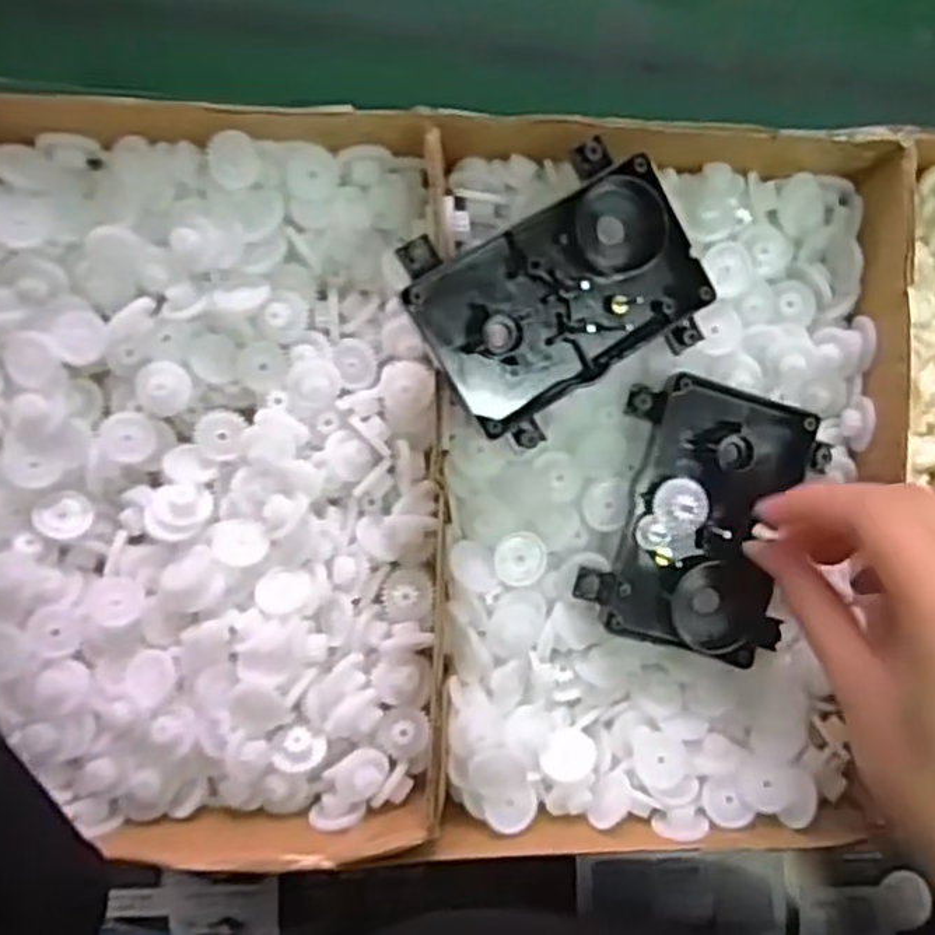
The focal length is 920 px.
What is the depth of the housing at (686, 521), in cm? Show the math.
Edges: (741, 390), (669, 646)
Physical size ≈ 10.4 cm
Apparent size = √((741 − 669)² + (646 − 390)²) = 266 px
Depth = focal length × physical size / apparent size = 920 × 10.4 / 266 = 36.0 cm
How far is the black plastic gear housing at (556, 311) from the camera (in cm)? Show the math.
Edges: (435, 363), (681, 224)
Physical size ≈ 10.2 cm
Apparent size = √((681 − 435)² + (363 − 224)²) = 283 px
Depth = focal length × physical size / apparent size = 920 × 10.2 / 283 = 33.2 cm
